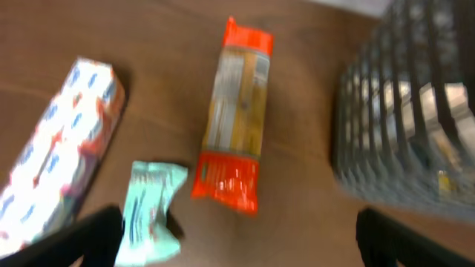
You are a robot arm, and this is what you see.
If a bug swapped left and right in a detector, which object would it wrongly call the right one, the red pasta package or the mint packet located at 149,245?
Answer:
the mint packet
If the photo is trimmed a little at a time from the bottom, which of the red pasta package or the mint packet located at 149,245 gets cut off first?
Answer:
the mint packet
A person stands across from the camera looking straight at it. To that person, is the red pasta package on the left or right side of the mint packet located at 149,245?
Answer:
left
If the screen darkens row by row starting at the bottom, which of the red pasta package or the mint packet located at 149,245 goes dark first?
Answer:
the mint packet
